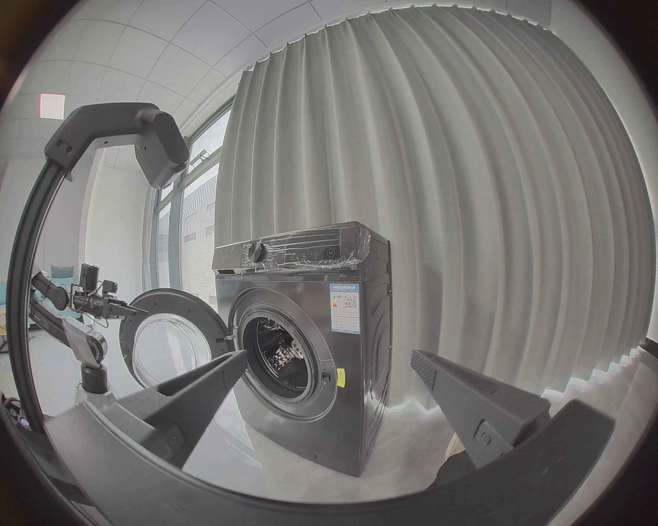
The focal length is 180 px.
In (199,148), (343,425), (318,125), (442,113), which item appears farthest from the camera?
(199,148)

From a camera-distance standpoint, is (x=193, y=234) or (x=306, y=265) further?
(x=193, y=234)

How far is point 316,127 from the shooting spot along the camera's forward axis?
90.7cm

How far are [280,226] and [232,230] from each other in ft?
1.332

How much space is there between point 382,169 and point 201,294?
2.199 meters

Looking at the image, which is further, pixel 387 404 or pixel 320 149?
pixel 320 149

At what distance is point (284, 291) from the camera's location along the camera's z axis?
17.71 inches

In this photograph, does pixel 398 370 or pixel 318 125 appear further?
pixel 318 125

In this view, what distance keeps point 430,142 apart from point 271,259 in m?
0.805

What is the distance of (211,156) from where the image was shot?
5.580 feet

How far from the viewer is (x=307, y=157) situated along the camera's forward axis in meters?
0.909

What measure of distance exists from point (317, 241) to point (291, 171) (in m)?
0.793

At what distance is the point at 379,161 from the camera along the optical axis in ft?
2.415

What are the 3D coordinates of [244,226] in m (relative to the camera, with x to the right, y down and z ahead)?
(-0.563, -0.243, 1.117)

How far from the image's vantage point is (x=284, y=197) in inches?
38.81

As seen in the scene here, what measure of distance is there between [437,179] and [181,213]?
10.013 feet

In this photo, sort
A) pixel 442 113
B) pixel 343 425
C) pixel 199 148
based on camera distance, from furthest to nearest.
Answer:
pixel 199 148 → pixel 442 113 → pixel 343 425

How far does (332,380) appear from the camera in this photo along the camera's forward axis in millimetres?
398

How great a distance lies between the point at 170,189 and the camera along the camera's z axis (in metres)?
2.155

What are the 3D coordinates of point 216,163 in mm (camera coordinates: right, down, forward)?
(-1296, -1144, 1689)

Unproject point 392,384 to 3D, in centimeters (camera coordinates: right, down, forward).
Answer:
(29.5, 56.6, 69.3)

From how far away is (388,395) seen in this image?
69.1 centimetres

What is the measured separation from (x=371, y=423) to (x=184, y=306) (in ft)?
2.371
